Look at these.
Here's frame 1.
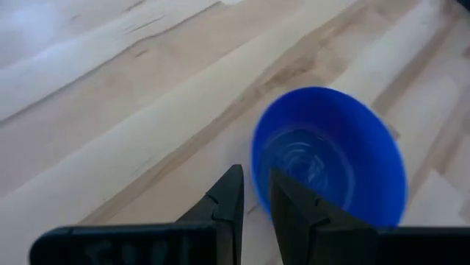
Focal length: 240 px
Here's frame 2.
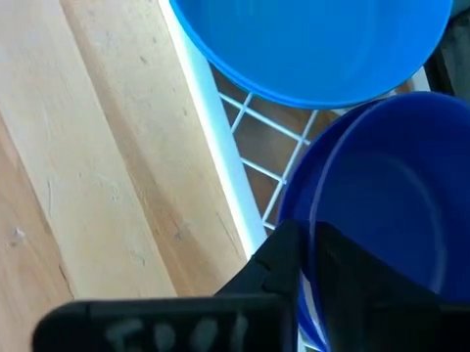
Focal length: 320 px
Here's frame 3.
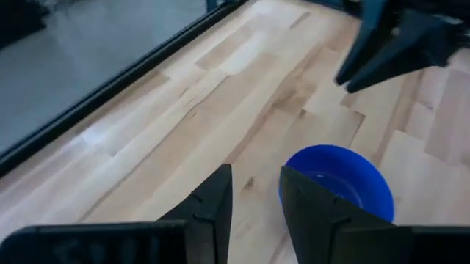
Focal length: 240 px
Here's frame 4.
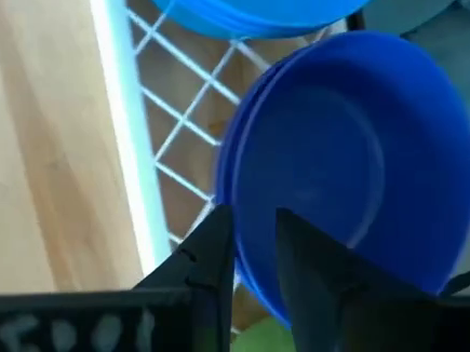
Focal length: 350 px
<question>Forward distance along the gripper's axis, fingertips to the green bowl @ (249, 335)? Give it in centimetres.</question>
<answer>4.2 cm.</answer>
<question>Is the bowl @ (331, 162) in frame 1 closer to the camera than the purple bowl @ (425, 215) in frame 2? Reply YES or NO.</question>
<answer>NO.</answer>
